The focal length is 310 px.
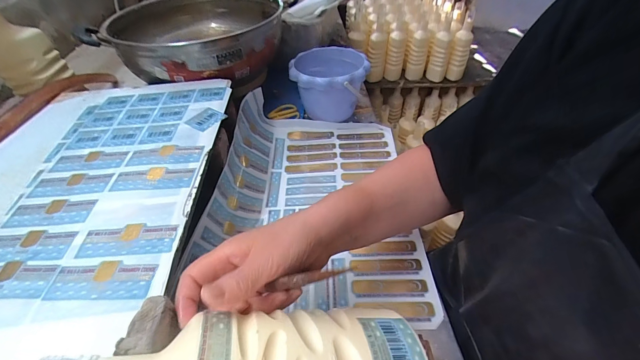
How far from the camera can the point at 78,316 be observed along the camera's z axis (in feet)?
0.84

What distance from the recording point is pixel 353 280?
1.304 feet

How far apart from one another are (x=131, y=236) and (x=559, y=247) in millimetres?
361

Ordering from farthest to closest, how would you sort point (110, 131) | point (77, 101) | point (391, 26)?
point (391, 26), point (77, 101), point (110, 131)

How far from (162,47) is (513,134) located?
0.49 m

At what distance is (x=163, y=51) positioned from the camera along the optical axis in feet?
1.58

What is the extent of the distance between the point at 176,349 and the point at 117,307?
89 millimetres

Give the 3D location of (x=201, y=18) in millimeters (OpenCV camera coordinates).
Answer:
(-264, -360, 695)

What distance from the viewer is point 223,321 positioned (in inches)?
8.55

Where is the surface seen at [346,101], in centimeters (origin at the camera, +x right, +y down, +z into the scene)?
(5.3, -15.6, 61.7)

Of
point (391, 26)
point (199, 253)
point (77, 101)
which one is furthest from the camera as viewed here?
point (391, 26)

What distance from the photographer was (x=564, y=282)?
0.21 m

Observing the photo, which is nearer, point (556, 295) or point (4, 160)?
point (556, 295)

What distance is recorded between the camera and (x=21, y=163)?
0.41m

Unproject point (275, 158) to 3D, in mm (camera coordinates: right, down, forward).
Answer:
(-83, -41, 577)

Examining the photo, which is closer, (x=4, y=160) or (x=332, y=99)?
(x=4, y=160)

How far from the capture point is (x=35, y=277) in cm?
28.4

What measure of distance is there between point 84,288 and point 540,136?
0.39m

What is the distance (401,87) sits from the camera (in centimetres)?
135.6

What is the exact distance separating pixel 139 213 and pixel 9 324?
12.7 centimetres

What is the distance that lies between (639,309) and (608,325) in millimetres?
21

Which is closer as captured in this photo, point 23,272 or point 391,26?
point 23,272

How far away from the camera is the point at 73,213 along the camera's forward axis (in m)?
0.34
